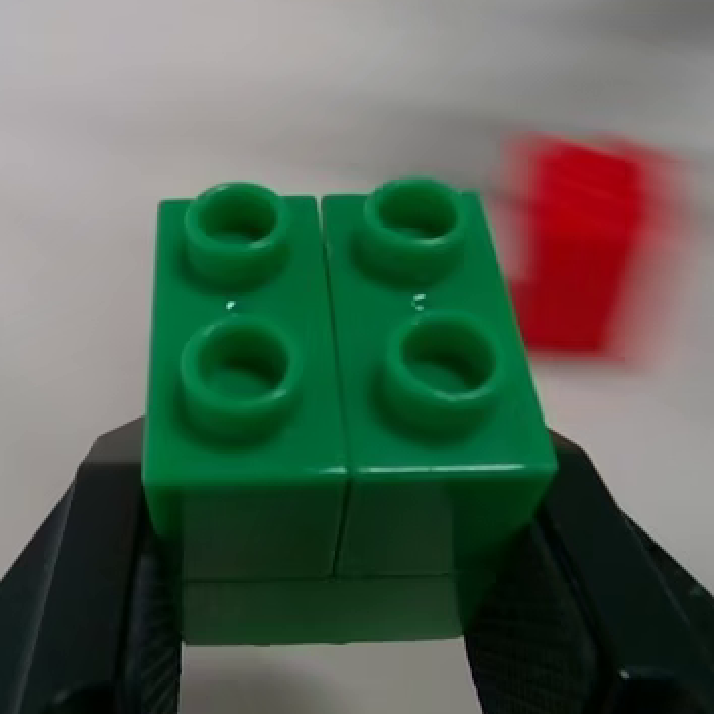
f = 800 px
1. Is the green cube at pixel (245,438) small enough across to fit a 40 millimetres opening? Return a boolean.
True
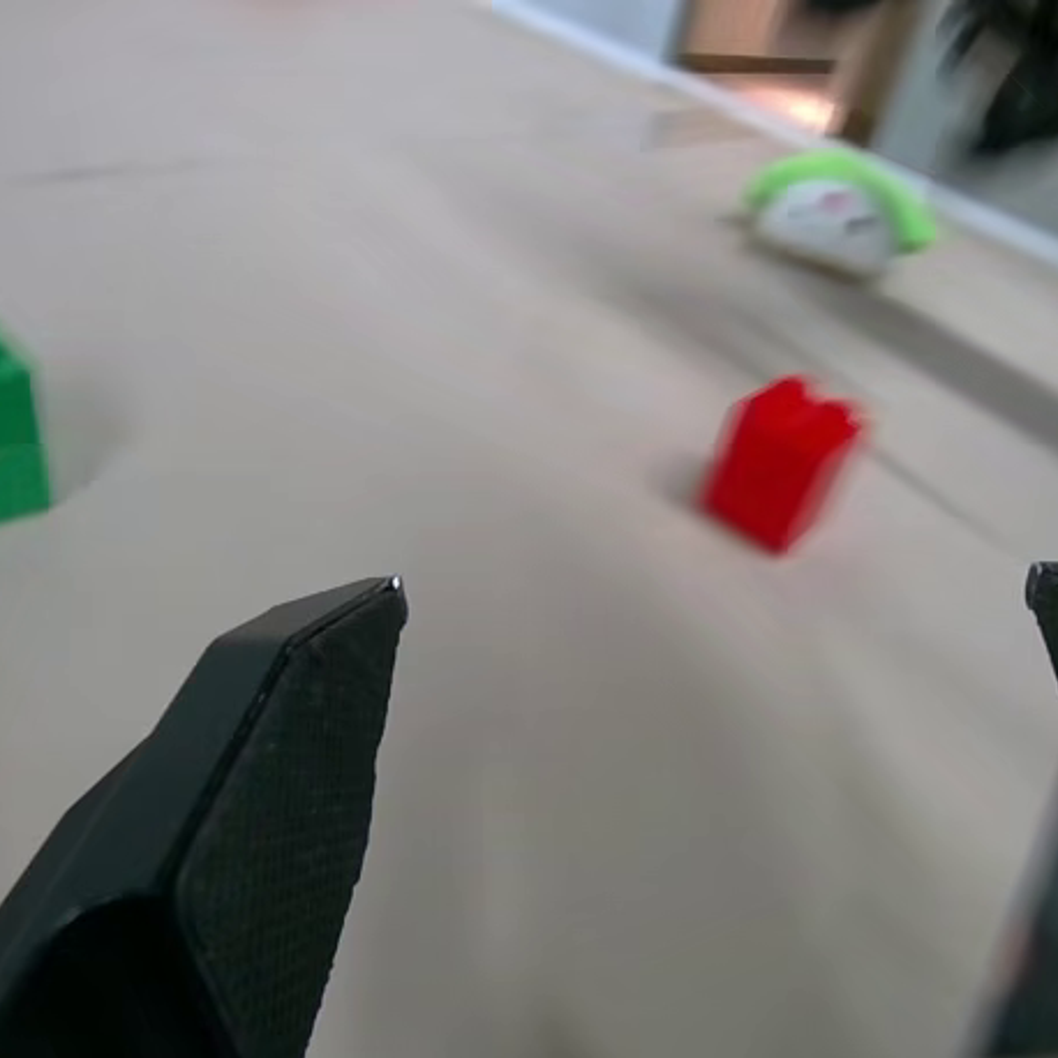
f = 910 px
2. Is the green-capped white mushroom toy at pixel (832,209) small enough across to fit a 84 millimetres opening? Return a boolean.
True
